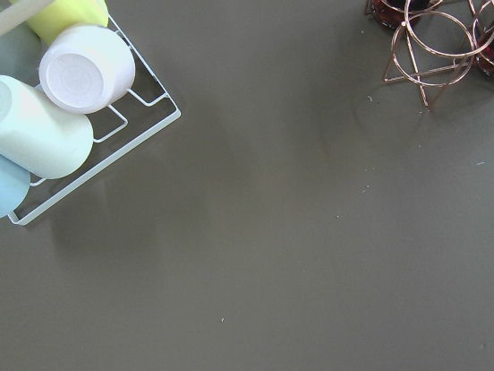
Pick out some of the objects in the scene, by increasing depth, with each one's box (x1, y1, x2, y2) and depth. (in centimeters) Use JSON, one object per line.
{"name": "white cup", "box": [39, 24, 135, 114], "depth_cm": 34.3}
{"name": "white cup", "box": [0, 76, 93, 179], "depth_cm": 37.1}
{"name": "light blue cup", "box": [0, 156, 30, 218], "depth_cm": 39.2}
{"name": "white wire rack", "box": [8, 16, 181, 226], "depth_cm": 49.4}

